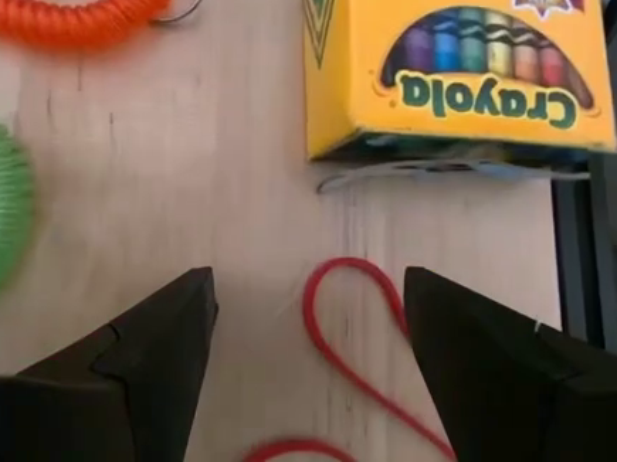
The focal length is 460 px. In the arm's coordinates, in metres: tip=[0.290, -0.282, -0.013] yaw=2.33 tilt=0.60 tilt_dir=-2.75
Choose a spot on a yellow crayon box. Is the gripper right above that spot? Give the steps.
Yellow crayon box: pixel (450, 51)
Going straight down, the gripper lands at: (307, 291)
Error right in the image ≈ 0.027 m
Error up in the image ≈ 0.053 m
Image right, in the arm's axes = (cos(yaw), sin(yaw)) = (cos(2.33), sin(2.33)) = (-0.688, 0.725)
Image up, in the arm's axes = (-sin(yaw), cos(yaw)) = (-0.725, -0.688)
Move = error right * image right + error up * image up = 0.027 * (-0.688, 0.725) + 0.053 * (-0.725, -0.688) = (-0.057, -0.017) m
New position = tip + move = (0.290, -0.282) + (-0.057, -0.017) = (0.233, -0.299) m
Length of the move = sqrt((-0.057)^2 + (-0.017)^2) = 0.059 m
Lined up (within 0.02 m)? 0.059 >= 0.02, so no
